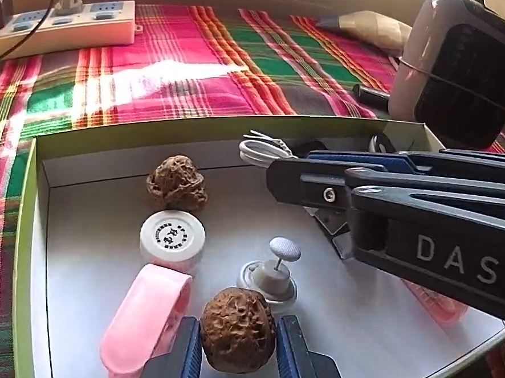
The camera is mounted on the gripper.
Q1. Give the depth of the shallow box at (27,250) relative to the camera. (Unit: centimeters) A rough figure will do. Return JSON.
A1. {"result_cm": 11}

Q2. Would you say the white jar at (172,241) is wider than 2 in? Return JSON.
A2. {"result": false}

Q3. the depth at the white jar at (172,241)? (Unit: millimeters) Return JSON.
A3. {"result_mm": 138}

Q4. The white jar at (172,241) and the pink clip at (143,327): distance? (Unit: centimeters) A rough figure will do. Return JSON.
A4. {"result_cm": 4}

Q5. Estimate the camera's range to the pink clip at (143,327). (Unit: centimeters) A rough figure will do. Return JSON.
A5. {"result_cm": 11}

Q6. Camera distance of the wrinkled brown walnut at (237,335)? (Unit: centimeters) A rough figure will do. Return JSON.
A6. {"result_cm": 11}

